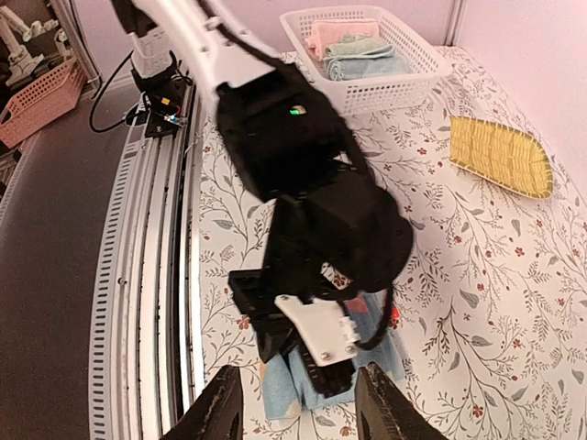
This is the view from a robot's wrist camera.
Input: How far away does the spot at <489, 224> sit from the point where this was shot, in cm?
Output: around 41.9 centimeters
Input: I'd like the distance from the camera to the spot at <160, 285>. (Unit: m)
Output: around 0.400 meters
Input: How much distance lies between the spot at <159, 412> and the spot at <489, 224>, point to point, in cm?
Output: around 53.2 centimeters
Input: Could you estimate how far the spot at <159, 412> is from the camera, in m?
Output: around 0.308 meters
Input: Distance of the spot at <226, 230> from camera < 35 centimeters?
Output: no
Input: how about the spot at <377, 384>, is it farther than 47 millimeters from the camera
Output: yes
